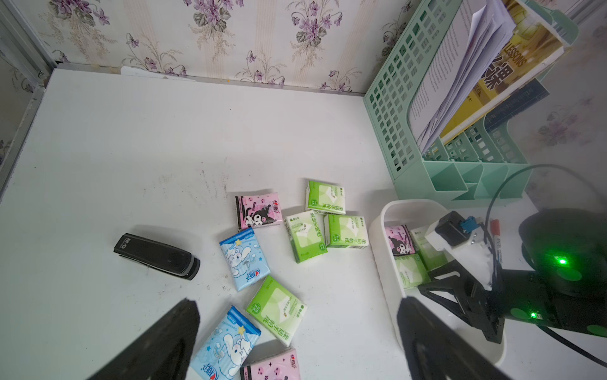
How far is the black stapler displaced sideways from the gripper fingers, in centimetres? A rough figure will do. left by 19
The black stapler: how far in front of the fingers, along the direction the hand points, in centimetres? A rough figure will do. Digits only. 15
